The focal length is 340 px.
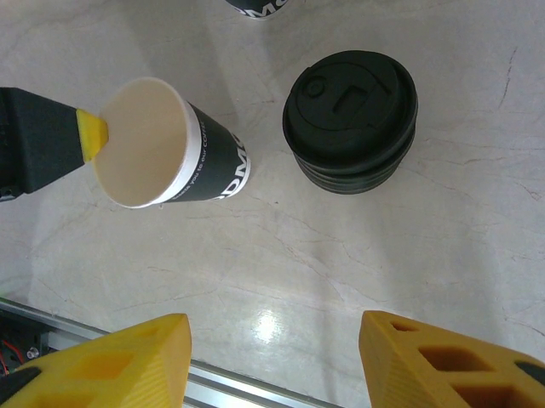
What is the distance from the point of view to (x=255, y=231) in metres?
0.327

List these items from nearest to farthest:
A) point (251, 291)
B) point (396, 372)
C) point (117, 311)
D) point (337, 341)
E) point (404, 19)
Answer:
1. point (396, 372)
2. point (404, 19)
3. point (337, 341)
4. point (251, 291)
5. point (117, 311)

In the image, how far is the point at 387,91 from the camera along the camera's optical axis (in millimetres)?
200

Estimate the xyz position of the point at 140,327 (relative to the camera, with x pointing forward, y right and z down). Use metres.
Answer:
(0.082, -0.031, 0.030)

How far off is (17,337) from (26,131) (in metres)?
0.377

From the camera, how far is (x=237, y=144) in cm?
29.3

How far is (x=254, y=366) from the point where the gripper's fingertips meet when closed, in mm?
284

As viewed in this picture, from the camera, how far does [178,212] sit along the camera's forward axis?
1.153 feet

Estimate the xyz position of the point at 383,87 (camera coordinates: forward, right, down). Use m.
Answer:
(0.201, 0.070, -0.071)

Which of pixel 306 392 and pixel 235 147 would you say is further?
pixel 306 392

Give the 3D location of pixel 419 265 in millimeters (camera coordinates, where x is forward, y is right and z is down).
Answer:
(285, 129, 52)

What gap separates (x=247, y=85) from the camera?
1.032 feet

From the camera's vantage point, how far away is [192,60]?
1.078ft

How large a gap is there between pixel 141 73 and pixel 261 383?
1.135ft

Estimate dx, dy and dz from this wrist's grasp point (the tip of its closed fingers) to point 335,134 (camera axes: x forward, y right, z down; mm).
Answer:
(114, 40, -79)

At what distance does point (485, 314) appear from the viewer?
0.274 metres

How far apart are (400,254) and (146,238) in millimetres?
261

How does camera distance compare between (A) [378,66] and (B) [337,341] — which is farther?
(B) [337,341]

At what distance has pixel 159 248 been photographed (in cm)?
36.3

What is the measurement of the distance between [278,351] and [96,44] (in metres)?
0.378

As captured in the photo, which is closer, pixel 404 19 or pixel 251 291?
pixel 404 19

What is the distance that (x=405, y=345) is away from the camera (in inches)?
2.73

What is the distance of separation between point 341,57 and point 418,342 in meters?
0.199

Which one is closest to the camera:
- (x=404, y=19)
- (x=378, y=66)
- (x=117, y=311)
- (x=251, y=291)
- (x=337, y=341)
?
(x=378, y=66)

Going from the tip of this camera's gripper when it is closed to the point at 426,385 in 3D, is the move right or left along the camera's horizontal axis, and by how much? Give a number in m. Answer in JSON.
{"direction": "right", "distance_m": 0.025}

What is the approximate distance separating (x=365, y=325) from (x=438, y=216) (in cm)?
22.3

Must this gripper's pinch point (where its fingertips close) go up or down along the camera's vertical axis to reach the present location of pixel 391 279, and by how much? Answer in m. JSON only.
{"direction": "down", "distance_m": 0.030}
